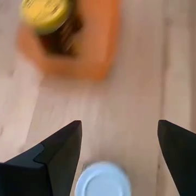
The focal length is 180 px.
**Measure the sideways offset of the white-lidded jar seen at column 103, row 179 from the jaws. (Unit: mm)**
left 9

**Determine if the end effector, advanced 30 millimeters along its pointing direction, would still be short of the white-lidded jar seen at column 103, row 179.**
No

